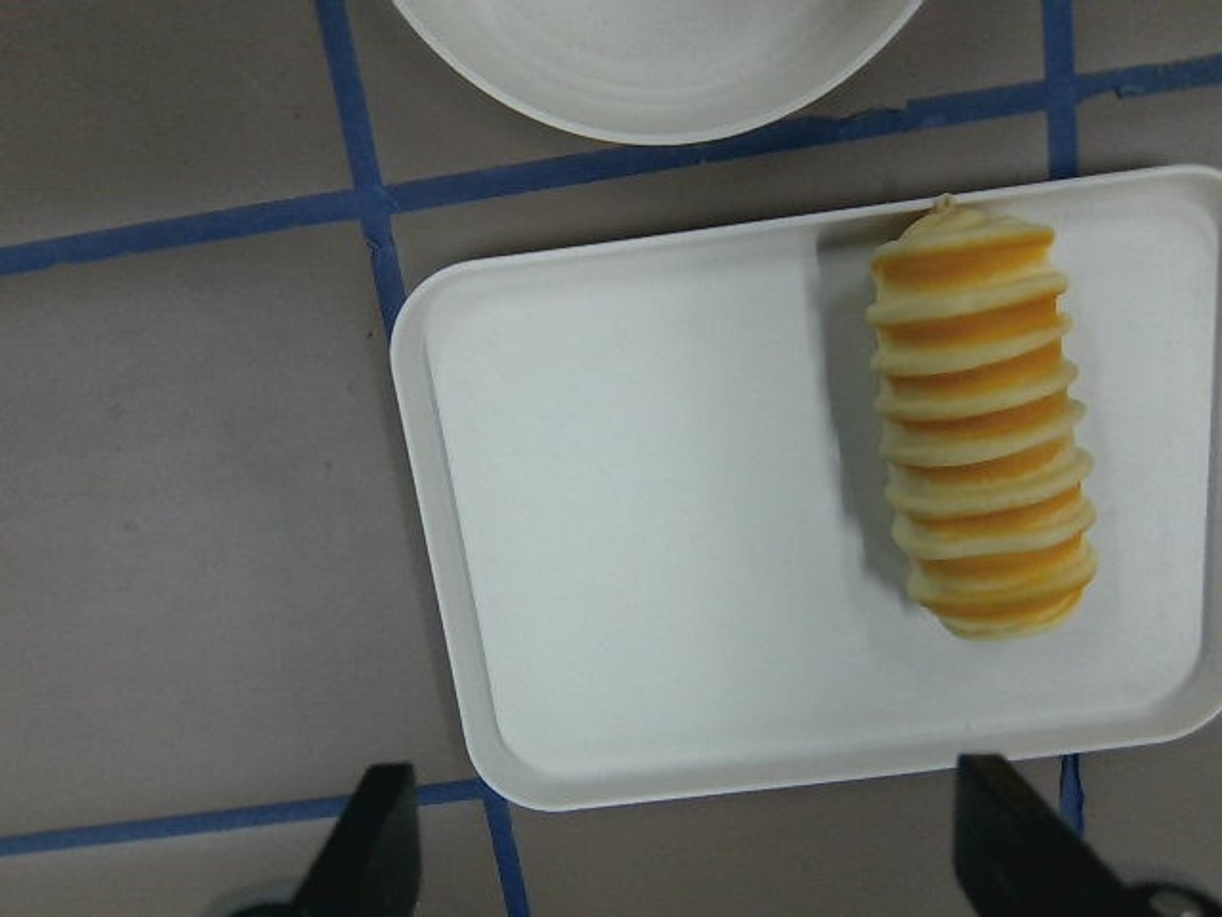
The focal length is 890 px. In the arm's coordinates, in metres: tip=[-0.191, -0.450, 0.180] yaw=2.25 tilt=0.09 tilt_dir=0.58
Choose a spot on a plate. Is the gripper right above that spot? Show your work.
Plate: at (642, 425)
Spot straight below the gripper: (650, 511)
Error right in the picture: about -0.003 m
Error up in the picture: about 0.035 m
Picture right, in the arm's axes = (cos(yaw), sin(yaw)) = (cos(2.25), sin(2.25)) = (-0.628, 0.778)
Picture up, in the arm's axes = (-sin(yaw), cos(yaw)) = (-0.778, -0.628)
Move = error right * picture right + error up * picture up = -0.003 * (-0.628, 0.778) + 0.035 * (-0.778, -0.628) = (-0.025, -0.024) m
New position = tip + move = (-0.191, -0.450) + (-0.025, -0.024) = (-0.216, -0.474) m
Length of the move = sqrt((-0.025)^2 + (-0.024)^2) = 0.035 m
Lined up (within 0.02 m)? 0.035 >= 0.02, so no
